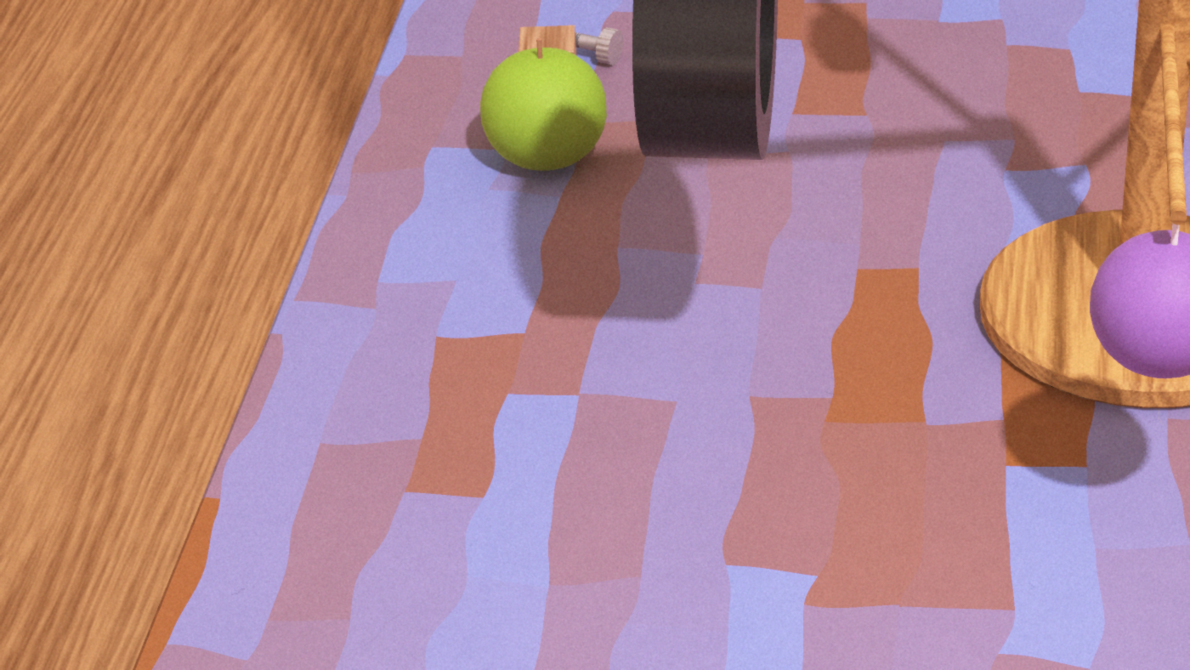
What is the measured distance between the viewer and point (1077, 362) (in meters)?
1.155

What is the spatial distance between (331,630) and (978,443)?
28.7 centimetres

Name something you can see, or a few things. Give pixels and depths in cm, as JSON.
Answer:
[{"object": "ball", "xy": [1146, 304], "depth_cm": 99.6}]

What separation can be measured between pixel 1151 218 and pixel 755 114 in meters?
0.215

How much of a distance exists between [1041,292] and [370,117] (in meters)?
0.378

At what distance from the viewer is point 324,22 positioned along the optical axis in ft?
9.602

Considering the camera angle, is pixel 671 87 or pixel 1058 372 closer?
pixel 671 87

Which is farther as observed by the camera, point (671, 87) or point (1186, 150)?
point (1186, 150)

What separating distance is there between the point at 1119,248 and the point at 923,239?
9.98 inches

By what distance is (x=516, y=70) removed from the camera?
1.304 meters

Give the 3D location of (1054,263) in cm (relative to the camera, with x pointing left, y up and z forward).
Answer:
(-21.0, 3.3, 121.9)

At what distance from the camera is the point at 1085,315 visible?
1.184m

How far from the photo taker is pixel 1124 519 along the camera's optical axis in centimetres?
108.8

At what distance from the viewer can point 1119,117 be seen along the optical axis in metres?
1.350

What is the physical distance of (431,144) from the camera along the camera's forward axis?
1.360 meters

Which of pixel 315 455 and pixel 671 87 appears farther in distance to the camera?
pixel 315 455

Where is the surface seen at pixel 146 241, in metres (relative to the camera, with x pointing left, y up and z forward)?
(0.432, 0.091, 2.577)

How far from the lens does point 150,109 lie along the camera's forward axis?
2.787 meters
